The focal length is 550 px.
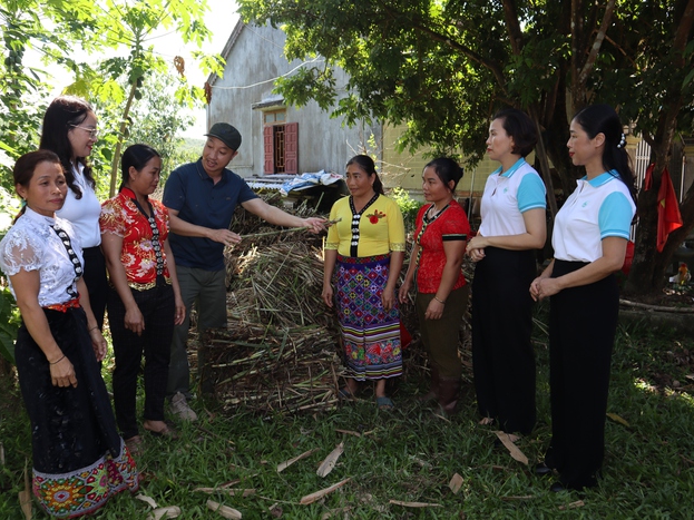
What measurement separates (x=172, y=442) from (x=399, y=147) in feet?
18.1

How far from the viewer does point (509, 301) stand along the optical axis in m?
3.27

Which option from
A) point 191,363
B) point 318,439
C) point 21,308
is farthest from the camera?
point 191,363

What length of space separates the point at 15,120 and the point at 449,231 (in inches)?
153

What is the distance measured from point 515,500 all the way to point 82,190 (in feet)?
9.17

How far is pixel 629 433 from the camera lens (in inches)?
144

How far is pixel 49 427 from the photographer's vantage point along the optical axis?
99.9 inches

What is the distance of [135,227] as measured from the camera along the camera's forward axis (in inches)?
126

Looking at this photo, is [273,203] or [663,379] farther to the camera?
[273,203]

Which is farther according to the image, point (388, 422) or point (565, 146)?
point (565, 146)

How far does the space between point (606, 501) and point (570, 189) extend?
14.9ft

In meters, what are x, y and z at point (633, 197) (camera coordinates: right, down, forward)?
(1.41, -0.31, 2.73)

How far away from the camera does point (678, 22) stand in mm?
5495

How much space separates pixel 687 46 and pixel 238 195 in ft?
10.5

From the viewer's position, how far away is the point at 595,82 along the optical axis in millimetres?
5460

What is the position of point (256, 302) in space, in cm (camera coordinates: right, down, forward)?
(-69, 32, 419)

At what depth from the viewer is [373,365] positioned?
13.0ft

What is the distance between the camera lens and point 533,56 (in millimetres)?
4996

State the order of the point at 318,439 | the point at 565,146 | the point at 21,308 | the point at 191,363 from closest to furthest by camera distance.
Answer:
the point at 21,308 → the point at 318,439 → the point at 191,363 → the point at 565,146

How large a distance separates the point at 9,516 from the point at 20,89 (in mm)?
3930

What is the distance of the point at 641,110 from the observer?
17.4 ft

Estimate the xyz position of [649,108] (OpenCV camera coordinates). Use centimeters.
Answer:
(259, -130, 475)

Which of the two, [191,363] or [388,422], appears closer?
[388,422]
